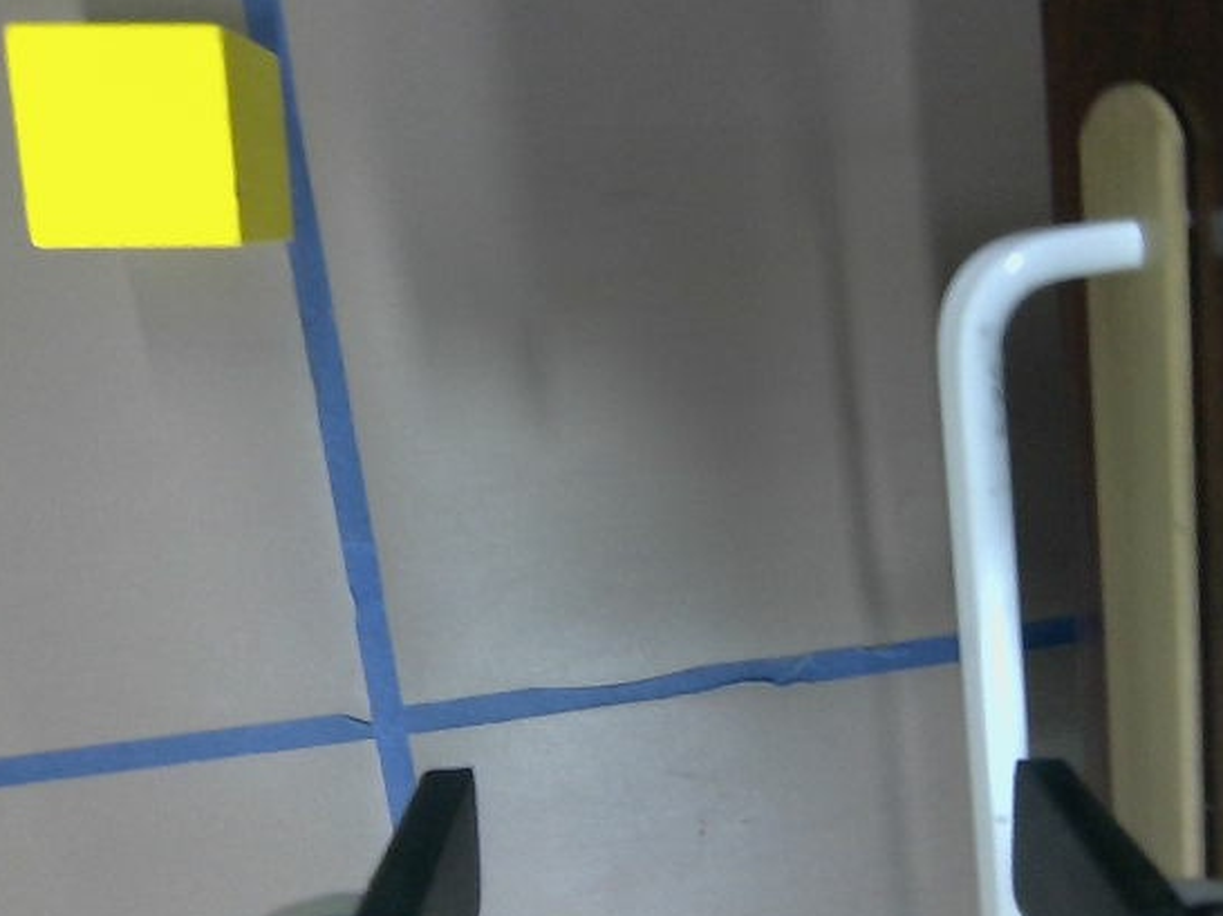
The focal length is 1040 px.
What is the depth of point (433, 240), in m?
0.30
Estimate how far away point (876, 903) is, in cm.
36.3
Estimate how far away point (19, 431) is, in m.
0.30
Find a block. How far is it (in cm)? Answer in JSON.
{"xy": [148, 122], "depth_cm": 24.5}
